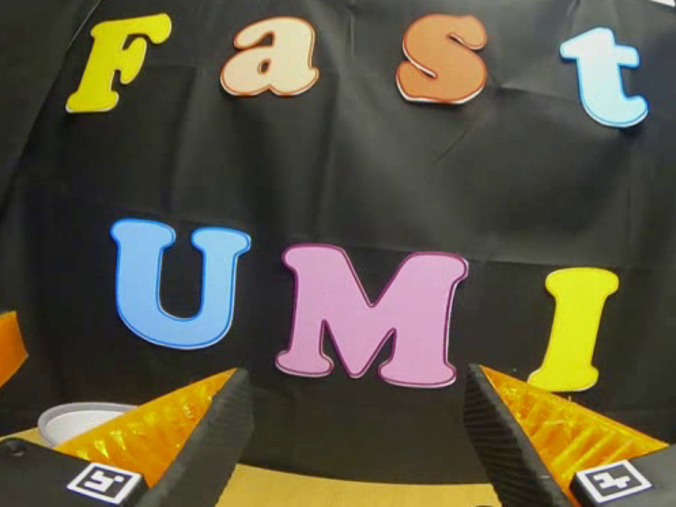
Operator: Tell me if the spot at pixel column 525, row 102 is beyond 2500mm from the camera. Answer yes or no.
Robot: No
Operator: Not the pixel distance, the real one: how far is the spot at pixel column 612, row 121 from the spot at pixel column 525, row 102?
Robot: 26.4cm
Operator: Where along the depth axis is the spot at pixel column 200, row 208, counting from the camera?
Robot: 110.4cm
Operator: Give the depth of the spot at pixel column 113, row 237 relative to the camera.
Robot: 113.9cm
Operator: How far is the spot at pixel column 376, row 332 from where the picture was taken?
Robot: 101.2cm
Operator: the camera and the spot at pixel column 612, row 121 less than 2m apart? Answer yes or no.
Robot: Yes
